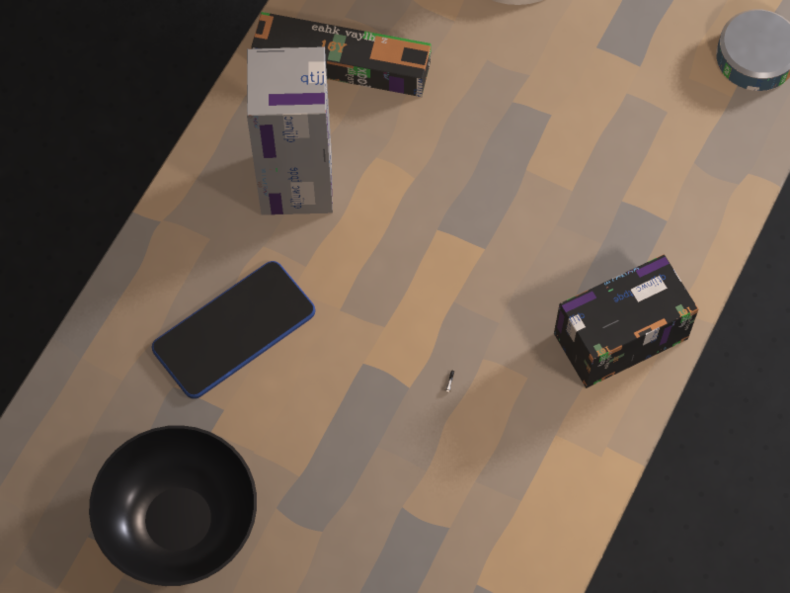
The point at (653,481): more than 5 m from the lens or not? (Y/N)
N

The box near (625,320): more than 1 m from the lens or not? (Y/N)
Y

The can near (755,49): more than 1 m from the lens or not? (Y/N)
Y

The point at (418,147): more than 5 m from the lens or not? (Y/N)
N

The phone near (233,329): more than 3 m from the lens or not? (Y/N)
N

